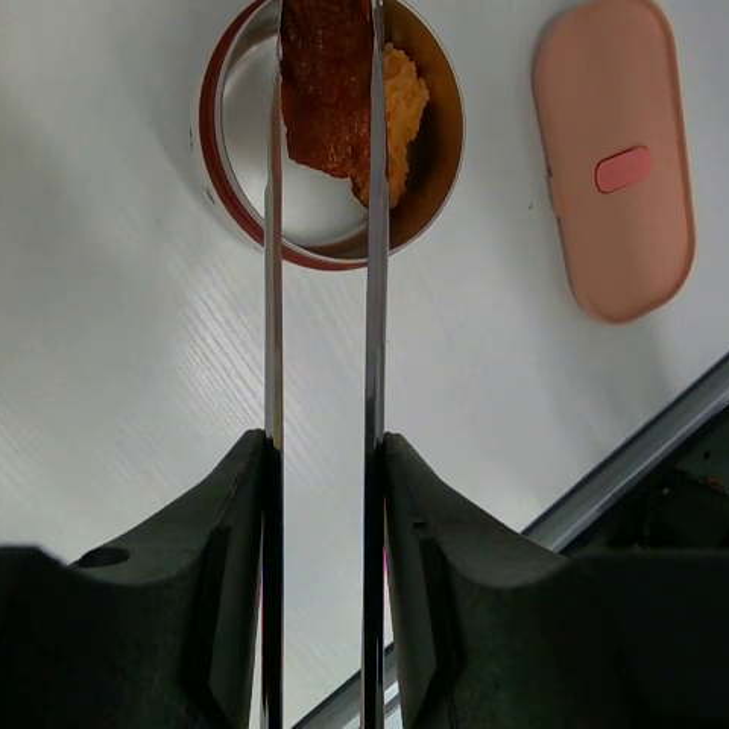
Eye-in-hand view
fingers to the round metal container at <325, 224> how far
~171 millimeters.
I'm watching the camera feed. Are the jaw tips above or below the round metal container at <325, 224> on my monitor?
Below.
